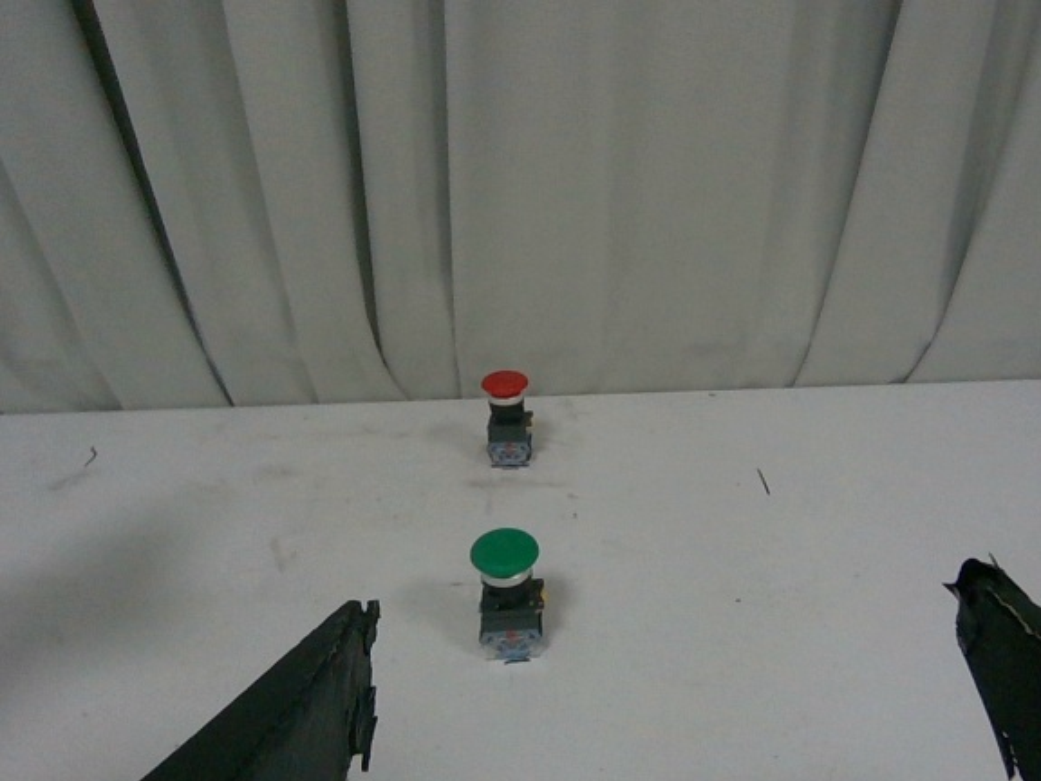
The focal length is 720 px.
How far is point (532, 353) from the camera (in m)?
0.68
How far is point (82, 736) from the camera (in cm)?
39.2
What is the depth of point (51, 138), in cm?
54.4
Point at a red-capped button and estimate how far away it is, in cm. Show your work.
Location: (503, 384)
Opposite edges: (481, 385), (526, 385)
Span in the image = 526 - 481 = 45 px
Physical span ≈ 3.6 cm
Depth = focal length × physical span / span in the image = 720 × 3.6 / 45 = 57.6 cm
